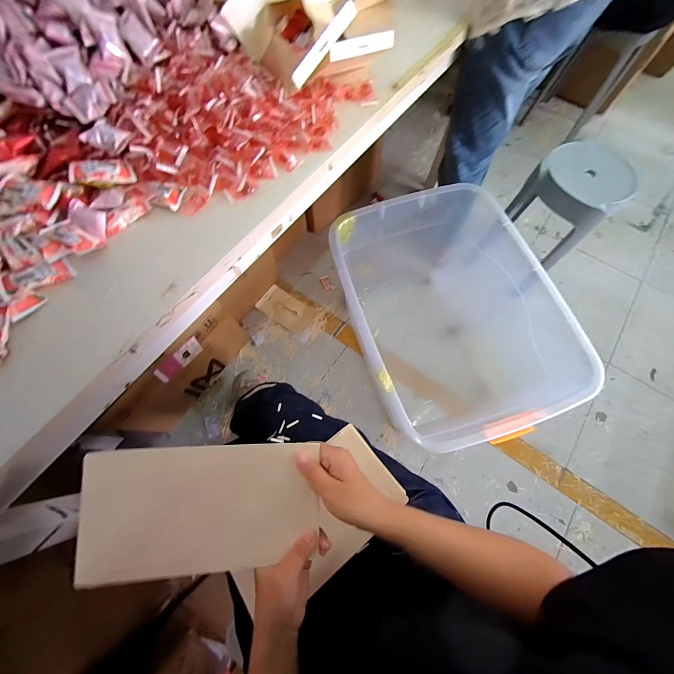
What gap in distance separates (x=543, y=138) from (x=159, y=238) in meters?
2.001

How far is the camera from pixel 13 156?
377mm

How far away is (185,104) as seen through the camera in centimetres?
43.3

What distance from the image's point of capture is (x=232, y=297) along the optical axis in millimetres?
909

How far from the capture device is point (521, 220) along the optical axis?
1.321m

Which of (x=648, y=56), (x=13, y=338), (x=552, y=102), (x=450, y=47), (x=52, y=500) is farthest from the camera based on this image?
(x=552, y=102)

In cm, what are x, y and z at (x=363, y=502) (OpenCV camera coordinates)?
(2.7, 16.8, 28.7)

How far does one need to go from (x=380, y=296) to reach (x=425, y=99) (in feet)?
3.405

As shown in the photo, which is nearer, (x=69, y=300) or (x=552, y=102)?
(x=69, y=300)

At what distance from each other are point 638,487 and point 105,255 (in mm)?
1512

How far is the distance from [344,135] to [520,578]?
609 mm

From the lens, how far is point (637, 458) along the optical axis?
0.948 metres

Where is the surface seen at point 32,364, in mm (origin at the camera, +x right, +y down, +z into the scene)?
(-417, 38, 388)

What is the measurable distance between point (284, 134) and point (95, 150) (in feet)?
0.900

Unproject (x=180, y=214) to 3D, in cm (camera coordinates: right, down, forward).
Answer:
(-22.2, -17.4, 40.2)

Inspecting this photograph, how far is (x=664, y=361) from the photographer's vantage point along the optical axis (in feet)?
3.438

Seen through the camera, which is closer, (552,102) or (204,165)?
(204,165)

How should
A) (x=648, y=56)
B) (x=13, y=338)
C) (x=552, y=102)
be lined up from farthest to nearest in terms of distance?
(x=552, y=102) > (x=648, y=56) > (x=13, y=338)

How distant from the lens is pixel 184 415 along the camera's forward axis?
0.974 metres

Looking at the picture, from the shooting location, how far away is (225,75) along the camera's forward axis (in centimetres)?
43.1

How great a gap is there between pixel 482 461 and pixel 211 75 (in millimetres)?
1152

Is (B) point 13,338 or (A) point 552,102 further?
(A) point 552,102

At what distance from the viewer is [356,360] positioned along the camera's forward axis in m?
1.051
